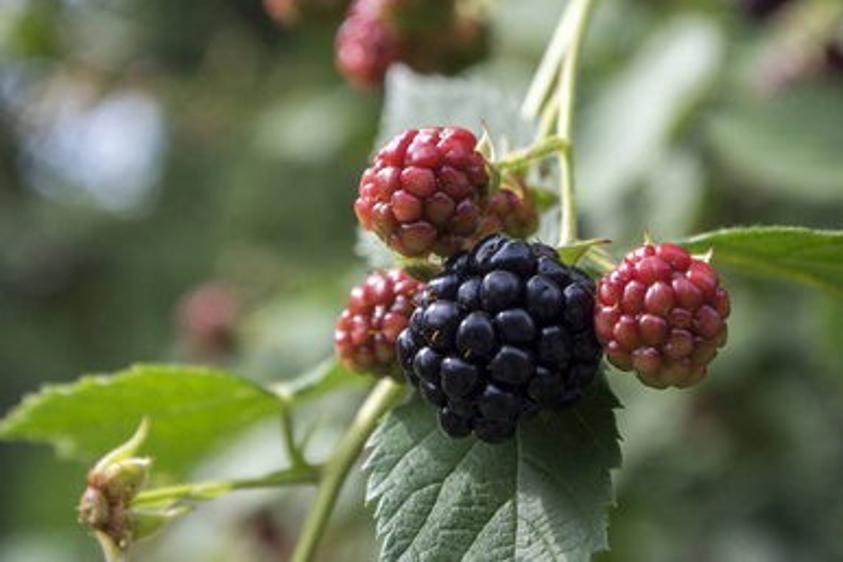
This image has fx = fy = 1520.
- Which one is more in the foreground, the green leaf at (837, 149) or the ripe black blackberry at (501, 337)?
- The ripe black blackberry.
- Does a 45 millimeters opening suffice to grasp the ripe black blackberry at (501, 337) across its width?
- Yes.
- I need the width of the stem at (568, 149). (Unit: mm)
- 2 millimeters.
